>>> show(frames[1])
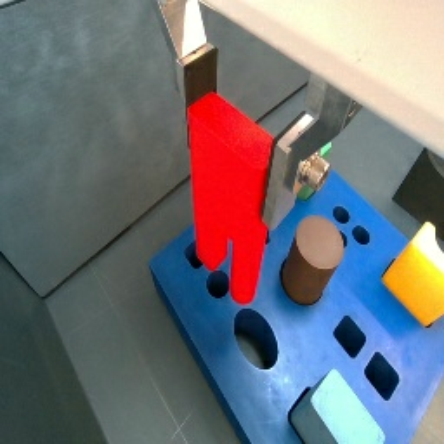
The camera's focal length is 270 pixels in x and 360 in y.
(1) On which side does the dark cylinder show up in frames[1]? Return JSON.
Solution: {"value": "right"}
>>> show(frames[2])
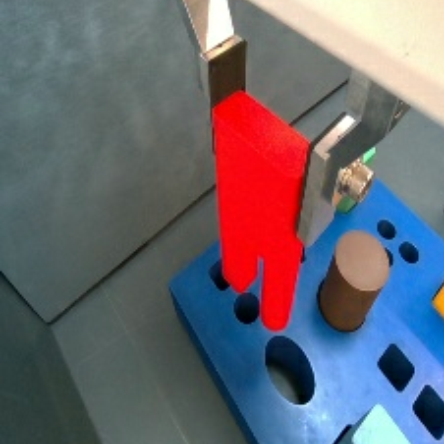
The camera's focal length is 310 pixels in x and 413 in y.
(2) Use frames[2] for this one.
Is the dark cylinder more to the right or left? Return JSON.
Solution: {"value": "right"}
